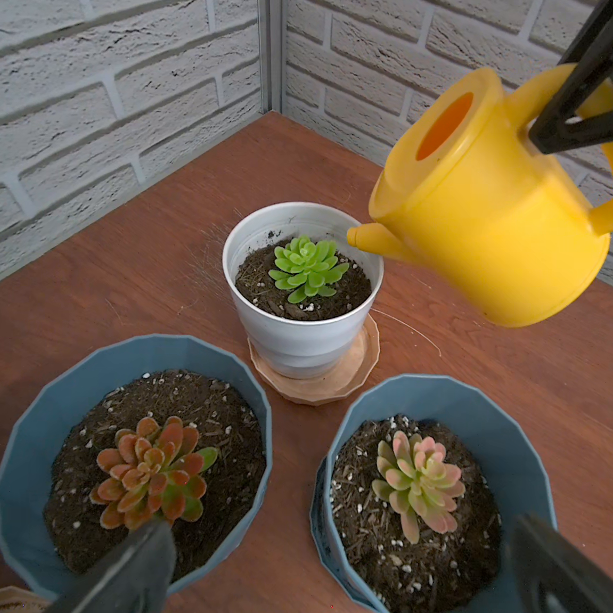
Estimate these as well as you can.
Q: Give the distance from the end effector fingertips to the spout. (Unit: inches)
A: 6.9 in
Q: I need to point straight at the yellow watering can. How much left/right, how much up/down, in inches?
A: right 2.7 in, up 2.2 in
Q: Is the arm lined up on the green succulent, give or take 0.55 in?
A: no
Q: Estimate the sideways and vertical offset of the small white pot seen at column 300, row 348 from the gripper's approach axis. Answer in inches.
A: left 1.4 in, down 2.4 in
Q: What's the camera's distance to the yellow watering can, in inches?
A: 7.0 in
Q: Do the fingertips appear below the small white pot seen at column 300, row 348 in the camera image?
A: yes
